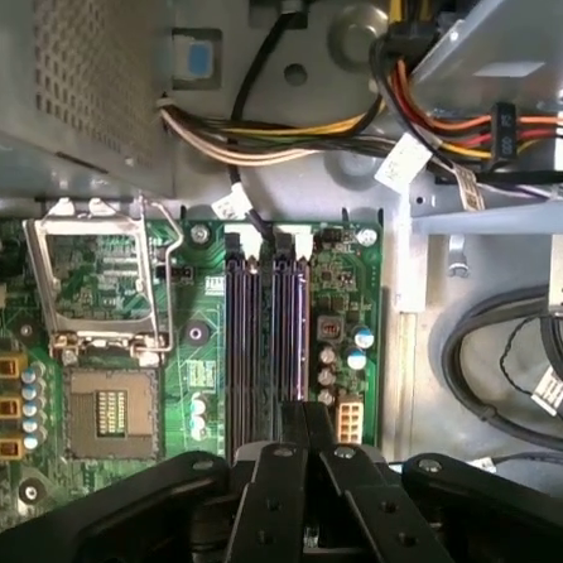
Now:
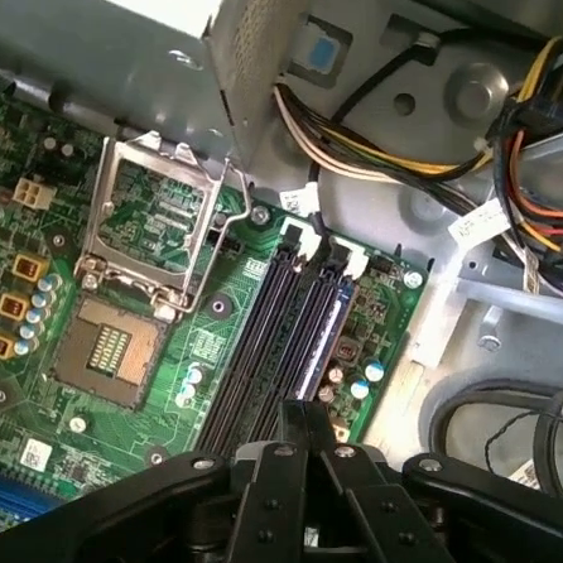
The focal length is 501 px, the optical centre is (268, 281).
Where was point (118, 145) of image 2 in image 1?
[37, 224]
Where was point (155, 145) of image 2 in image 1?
[70, 211]
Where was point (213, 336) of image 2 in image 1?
[202, 362]
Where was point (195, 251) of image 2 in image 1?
[149, 293]
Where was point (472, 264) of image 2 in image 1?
[419, 199]
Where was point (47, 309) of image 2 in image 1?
[41, 397]
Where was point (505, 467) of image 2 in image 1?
[529, 377]
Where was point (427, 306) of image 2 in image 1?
[393, 255]
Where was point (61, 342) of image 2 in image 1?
[65, 422]
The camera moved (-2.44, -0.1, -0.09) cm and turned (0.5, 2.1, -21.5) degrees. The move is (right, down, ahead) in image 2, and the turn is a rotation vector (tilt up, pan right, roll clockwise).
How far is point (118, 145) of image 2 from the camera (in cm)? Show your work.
Same point in image 1: (37, 224)
Lens distortion: small
Corrected for the turn = (37, 224) rotated by (-0.5, -2.1, 21.5) degrees = (52, 142)
Parallax in x = 52 - 118 = -66 px
Pixels from centre = 52 - 268 = -216 px
Depth = (focal length * move right - pixels from centre * move ahead) / parallax = (501 * (-2.44) - (-216) * (-0.09)) / (-66) = (-1222.44 - 19.44) / (-66) = -1241.88 / (-66) = 18.8 cm
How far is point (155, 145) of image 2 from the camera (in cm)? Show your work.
Same point in image 1: (70, 211)
Lens distortion: small
Corrected for the turn = (70, 211) rotated by (-0.5, -2.1, 21.5) degrees = (89, 142)
Parallax in x = 89 - 155 = -66 px
Pixels from centre = 89 - 268 = -179 px
Depth = (focal length * move right - pixels from centre * move ahead) / parallax = (501 * (-2.44) - (-179) * (-0.09)) / (-66) = (-1222.44 - 16.11) / (-66) = -1238.55 / (-66) = 18.8 cm
